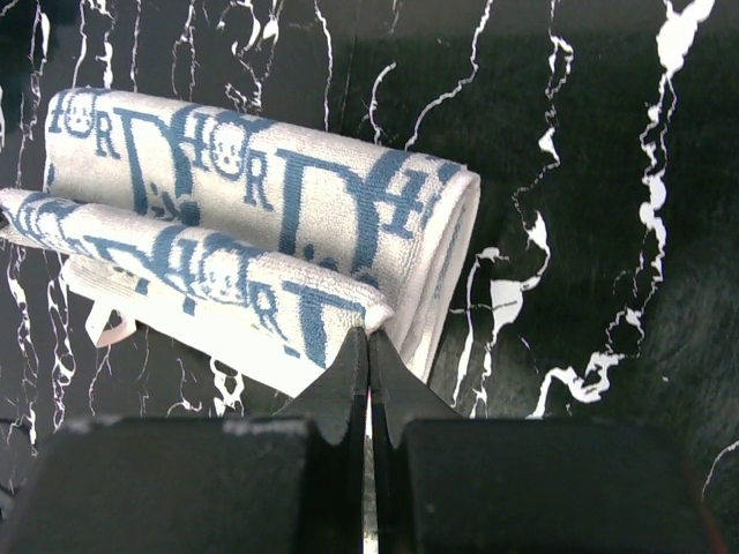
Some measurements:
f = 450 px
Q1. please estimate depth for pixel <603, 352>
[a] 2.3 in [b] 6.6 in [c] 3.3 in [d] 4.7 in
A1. b

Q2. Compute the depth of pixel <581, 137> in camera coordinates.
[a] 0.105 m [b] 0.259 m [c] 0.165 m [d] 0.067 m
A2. c

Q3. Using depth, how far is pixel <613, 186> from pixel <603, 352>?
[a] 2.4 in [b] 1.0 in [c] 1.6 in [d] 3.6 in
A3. a

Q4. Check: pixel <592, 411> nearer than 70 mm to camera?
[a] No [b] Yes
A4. a

